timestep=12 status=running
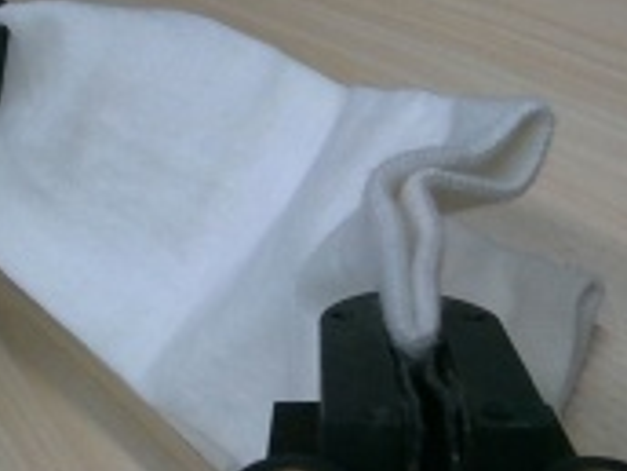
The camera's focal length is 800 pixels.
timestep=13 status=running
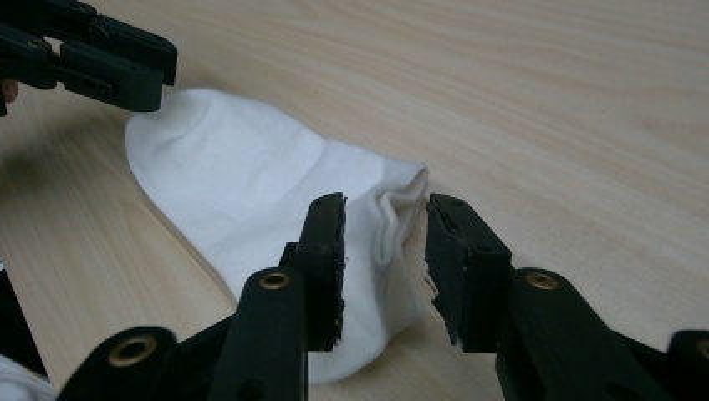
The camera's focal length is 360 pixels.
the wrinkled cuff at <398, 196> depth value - 139 millimeters.
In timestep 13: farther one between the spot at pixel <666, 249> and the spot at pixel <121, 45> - The spot at pixel <121, 45>.
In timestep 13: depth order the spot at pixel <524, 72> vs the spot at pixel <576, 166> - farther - The spot at pixel <524, 72>.
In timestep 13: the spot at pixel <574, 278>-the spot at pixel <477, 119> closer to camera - The spot at pixel <574, 278>.
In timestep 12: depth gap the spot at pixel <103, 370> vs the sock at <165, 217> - 29 millimeters.
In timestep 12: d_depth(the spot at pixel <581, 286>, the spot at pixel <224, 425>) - 23 millimeters.
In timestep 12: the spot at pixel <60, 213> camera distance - 186 millimeters.
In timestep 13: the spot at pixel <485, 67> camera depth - 188 millimeters.
